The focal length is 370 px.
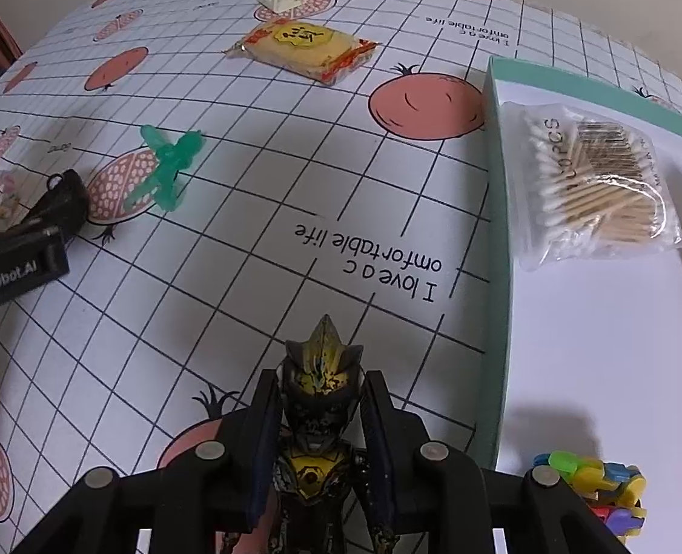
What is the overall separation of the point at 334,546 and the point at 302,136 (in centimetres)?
18.9

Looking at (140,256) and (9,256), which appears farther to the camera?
(140,256)

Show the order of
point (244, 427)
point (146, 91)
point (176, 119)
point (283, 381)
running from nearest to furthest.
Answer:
1. point (244, 427)
2. point (283, 381)
3. point (176, 119)
4. point (146, 91)

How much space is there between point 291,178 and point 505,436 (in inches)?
5.98

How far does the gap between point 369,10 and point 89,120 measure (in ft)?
0.815

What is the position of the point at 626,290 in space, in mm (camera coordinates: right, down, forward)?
(134, 6, 137)

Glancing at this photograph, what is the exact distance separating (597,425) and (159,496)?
0.154 metres

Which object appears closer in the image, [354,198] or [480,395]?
[480,395]

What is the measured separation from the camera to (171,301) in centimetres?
16.0

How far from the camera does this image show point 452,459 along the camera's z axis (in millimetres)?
73

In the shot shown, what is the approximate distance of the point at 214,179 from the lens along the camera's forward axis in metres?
0.187

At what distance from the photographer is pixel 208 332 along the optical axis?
0.501 feet

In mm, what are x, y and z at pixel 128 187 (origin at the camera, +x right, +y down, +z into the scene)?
(-128, -55, 195)

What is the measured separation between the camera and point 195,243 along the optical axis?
17.2 centimetres

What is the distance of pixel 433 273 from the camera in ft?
0.504

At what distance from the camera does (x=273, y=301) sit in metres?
0.156

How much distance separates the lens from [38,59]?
1.154 ft

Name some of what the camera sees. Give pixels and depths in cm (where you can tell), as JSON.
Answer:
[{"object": "colourful block toy", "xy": [598, 489], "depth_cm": 8.4}, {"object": "teal tray", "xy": [497, 248]}]
